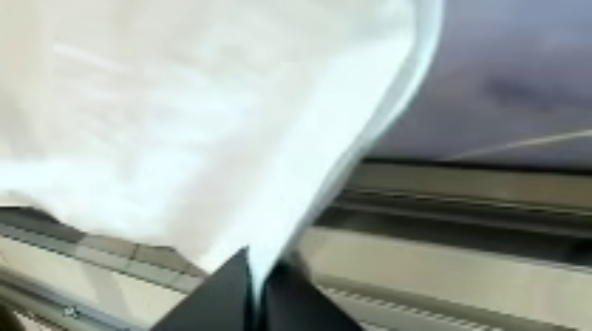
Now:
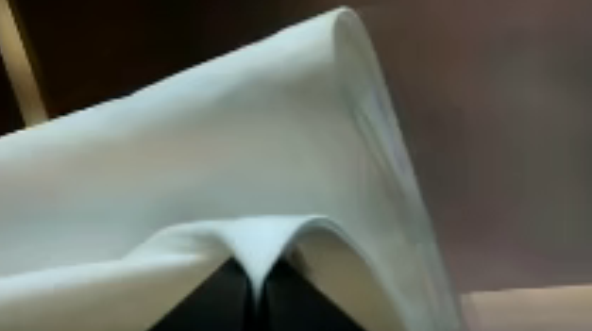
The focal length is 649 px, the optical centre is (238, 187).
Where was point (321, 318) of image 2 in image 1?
on the gripper
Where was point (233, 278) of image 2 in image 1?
on the gripper
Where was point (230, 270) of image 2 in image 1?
on the gripper
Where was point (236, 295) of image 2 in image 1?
on the gripper
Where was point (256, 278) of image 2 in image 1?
moved
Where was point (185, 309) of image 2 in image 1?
on the gripper
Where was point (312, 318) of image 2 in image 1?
on the gripper
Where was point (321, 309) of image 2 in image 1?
on the gripper
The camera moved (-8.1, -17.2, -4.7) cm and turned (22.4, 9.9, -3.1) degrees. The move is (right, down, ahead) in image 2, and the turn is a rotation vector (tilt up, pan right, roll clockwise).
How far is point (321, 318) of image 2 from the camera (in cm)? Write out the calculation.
Same point in image 1: it moves with the camera, so can't triangulate
Depth by eye ≈ 12.3 cm
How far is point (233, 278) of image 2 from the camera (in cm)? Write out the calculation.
Same point in image 1: it moves with the camera, so can't triangulate
Depth by eye ≈ 14.5 cm
